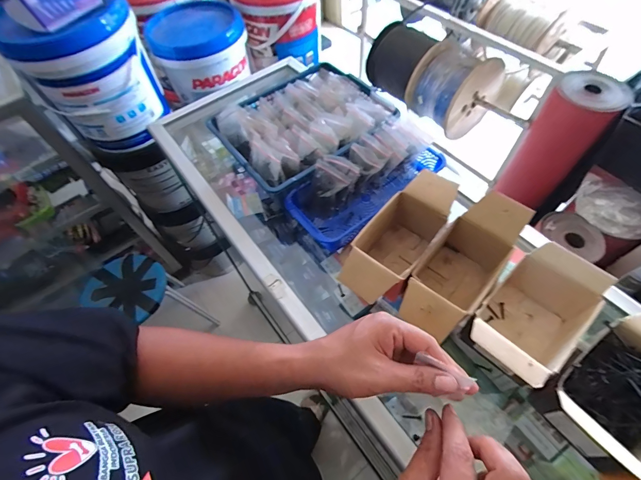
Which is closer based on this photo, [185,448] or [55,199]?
[185,448]

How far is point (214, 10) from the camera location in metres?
1.118

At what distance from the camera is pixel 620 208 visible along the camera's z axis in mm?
1196

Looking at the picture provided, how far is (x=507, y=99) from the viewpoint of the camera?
5.939 ft

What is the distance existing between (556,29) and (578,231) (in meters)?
0.724

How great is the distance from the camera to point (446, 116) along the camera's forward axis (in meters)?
1.328

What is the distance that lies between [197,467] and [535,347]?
0.414 meters

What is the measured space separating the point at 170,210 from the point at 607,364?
126.4 centimetres

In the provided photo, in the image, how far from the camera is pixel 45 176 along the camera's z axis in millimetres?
1241

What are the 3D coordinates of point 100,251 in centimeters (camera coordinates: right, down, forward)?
(-95.2, 4.8, 140.0)

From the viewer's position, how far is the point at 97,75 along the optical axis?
0.771 meters

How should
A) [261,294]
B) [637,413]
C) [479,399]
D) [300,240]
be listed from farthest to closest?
[261,294] → [300,240] → [479,399] → [637,413]

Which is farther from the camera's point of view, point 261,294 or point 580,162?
point 261,294

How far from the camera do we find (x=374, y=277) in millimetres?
420

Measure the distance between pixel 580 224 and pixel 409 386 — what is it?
1.175m

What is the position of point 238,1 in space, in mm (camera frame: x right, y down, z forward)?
(-275, -803, 1088)

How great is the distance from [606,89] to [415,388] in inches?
49.91

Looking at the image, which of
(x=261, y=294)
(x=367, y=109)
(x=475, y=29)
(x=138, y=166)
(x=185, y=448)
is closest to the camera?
(x=185, y=448)

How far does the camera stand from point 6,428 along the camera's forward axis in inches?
7.52

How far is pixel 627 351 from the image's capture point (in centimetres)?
35.8

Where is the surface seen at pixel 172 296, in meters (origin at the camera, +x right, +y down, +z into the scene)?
(-0.588, 0.225, 1.289)

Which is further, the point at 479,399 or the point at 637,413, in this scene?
the point at 479,399

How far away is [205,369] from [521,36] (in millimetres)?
1566
